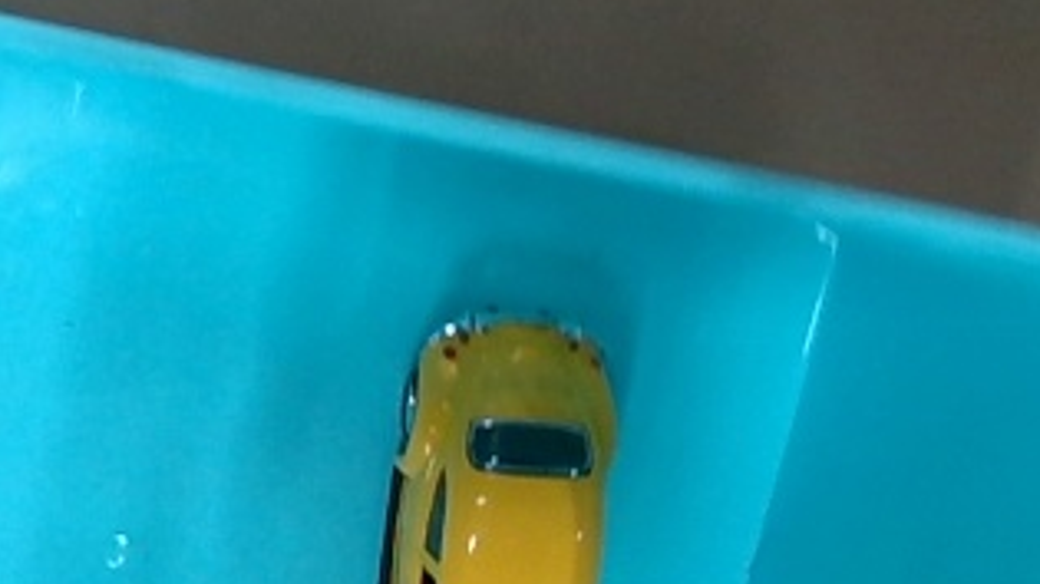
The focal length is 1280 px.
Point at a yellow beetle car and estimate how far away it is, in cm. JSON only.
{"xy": [510, 404], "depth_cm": 25.9}
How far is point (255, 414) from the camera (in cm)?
28.4
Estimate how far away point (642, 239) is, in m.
0.289
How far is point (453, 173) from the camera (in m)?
0.280
